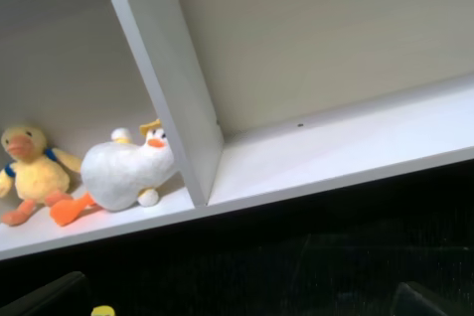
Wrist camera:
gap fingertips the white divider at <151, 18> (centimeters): 27
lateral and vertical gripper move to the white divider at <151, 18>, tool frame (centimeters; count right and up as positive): (-9, 7)
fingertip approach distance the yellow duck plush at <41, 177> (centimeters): 30
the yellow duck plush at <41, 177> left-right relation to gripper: left
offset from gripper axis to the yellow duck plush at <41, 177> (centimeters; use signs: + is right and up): (-28, -12)
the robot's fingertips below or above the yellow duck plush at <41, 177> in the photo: below
